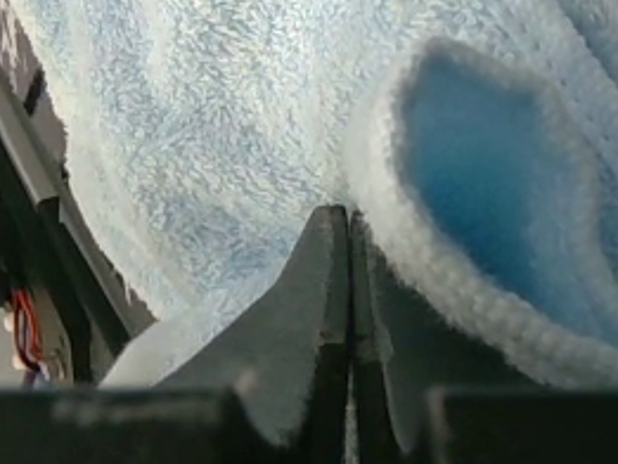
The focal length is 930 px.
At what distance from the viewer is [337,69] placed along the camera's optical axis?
0.452ft

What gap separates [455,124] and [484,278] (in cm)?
2.1

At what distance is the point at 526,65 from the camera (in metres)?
0.110

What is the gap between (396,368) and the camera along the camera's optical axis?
0.279 ft

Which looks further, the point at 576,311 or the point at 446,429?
the point at 576,311

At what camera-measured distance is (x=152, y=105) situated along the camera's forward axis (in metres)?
0.184

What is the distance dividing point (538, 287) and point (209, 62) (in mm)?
83

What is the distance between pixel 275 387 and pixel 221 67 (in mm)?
92

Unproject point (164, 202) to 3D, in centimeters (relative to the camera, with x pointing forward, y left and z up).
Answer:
(18.6, 2.8, 0.6)

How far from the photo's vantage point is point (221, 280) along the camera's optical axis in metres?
0.178

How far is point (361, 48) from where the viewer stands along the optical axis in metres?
0.133

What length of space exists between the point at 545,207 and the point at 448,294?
0.056 ft

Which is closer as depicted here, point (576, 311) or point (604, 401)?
point (604, 401)

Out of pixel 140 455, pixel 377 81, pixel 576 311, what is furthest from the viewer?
pixel 377 81

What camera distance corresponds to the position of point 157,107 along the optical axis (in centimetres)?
18.2

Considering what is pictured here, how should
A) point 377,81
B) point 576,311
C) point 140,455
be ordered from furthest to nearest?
point 377,81 → point 576,311 → point 140,455

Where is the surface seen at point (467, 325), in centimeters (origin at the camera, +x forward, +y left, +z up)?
(9.6, -1.6, -0.9)

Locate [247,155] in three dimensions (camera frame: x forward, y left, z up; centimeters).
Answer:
(16.3, 1.1, 1.4)

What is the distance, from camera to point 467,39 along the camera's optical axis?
116 millimetres

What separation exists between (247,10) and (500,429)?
0.421 ft

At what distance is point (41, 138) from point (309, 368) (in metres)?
0.354

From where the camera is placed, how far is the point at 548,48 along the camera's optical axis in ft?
0.353
